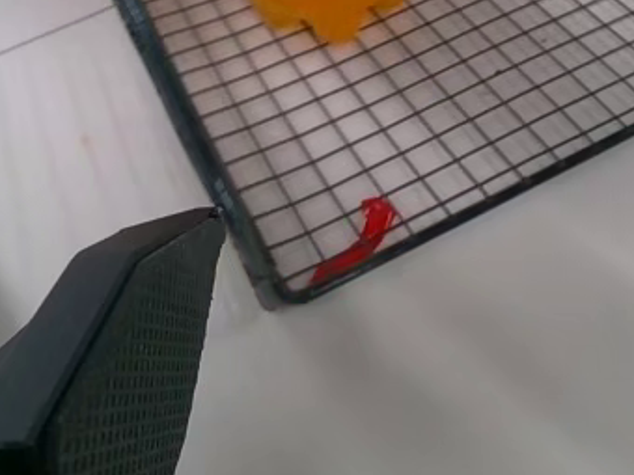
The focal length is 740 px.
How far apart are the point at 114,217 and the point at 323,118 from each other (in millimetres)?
72

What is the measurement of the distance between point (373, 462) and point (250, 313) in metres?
0.054

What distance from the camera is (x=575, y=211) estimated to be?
0.663 ft

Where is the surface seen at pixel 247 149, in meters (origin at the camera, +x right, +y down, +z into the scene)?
(-0.022, -0.029, 0.243)

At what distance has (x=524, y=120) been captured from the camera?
8.86 inches

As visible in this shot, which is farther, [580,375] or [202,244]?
[580,375]

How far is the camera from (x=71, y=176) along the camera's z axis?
24.7 cm

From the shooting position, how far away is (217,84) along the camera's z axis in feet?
0.857

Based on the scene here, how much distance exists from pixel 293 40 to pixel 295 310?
0.112 meters

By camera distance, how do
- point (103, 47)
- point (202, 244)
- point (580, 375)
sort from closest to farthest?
point (202, 244), point (580, 375), point (103, 47)

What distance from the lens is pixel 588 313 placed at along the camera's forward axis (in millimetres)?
184

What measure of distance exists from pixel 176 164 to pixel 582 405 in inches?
5.63

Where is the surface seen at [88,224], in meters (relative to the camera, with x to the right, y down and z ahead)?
(-0.069, -0.005, 0.234)

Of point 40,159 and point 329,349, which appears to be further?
point 40,159

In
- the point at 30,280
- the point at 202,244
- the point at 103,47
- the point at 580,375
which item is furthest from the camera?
the point at 103,47

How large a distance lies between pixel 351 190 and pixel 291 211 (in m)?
0.019

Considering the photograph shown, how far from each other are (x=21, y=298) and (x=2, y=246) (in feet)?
0.072

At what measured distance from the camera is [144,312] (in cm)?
7.9

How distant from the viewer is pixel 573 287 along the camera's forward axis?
0.189 metres

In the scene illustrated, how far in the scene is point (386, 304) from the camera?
19.9 centimetres

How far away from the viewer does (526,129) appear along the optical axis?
0.223 metres

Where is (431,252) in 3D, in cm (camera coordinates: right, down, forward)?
(3.2, 0.4, 20.5)

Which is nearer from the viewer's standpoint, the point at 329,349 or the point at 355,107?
the point at 329,349
